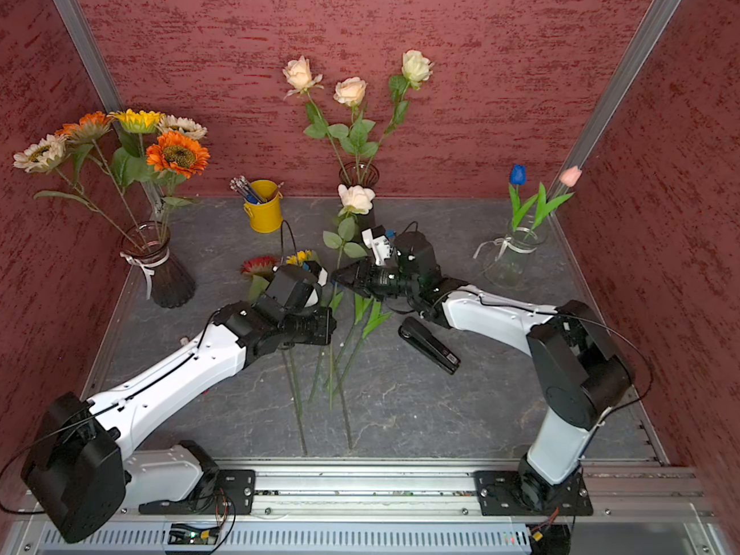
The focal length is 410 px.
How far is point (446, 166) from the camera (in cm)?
118.2
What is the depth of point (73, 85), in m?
0.879
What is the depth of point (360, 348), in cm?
94.0
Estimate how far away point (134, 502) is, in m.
0.529
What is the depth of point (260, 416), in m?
0.845
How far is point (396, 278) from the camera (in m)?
0.772
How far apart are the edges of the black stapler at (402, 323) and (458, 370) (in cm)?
15.2
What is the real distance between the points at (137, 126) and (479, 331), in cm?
69.4
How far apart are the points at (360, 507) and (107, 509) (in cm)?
46.7
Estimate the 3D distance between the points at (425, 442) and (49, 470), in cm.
63.3
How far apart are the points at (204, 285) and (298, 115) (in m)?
0.492
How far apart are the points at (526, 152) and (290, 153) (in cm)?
65.4
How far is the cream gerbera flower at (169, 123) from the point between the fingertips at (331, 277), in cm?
44.1
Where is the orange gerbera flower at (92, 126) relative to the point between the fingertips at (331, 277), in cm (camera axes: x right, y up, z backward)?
-43.0, 28.4, 11.7
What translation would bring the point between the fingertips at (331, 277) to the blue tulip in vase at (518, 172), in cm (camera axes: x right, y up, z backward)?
40.1, 22.4, -2.6
